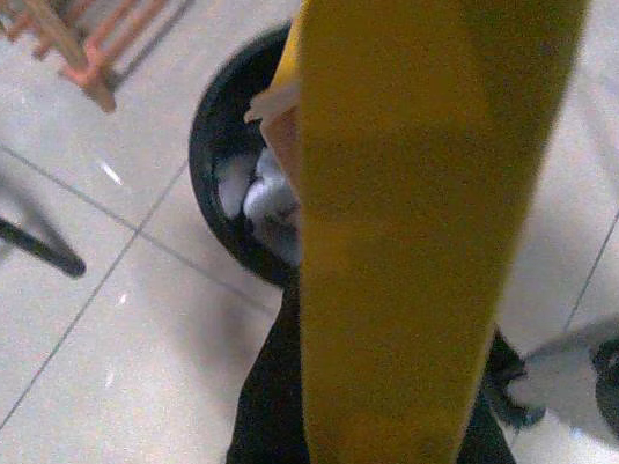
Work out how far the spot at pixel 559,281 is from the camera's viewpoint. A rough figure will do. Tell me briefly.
The spot at pixel 559,281 has a depth from the camera of 62 cm.
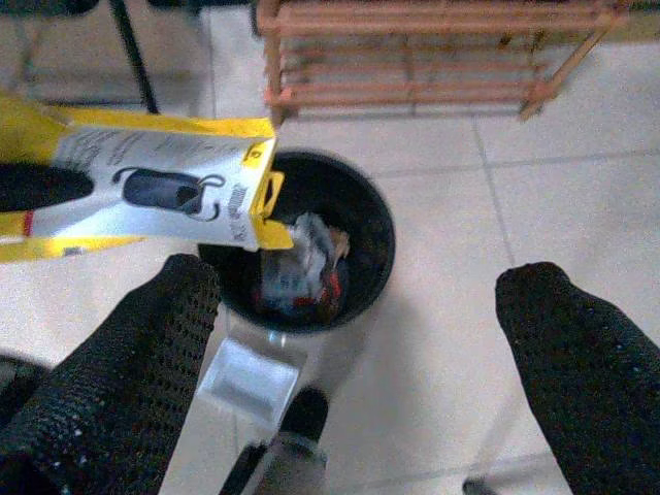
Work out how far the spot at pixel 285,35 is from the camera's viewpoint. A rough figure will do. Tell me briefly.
The spot at pixel 285,35 has a depth from the camera of 62 cm.
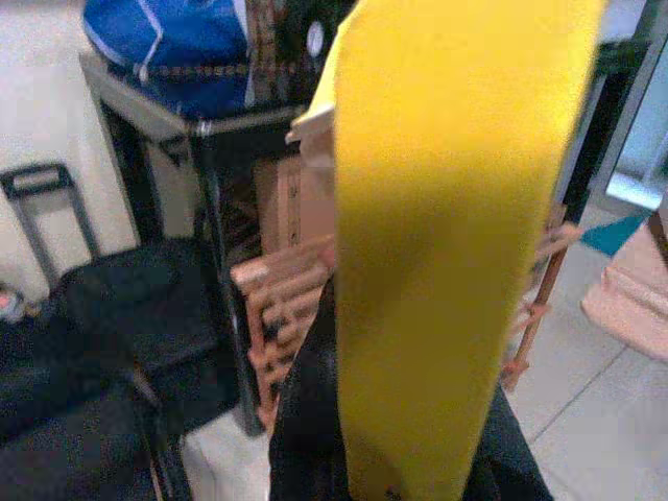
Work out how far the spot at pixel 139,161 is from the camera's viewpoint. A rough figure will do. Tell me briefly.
The spot at pixel 139,161 has a depth from the camera of 103 cm.
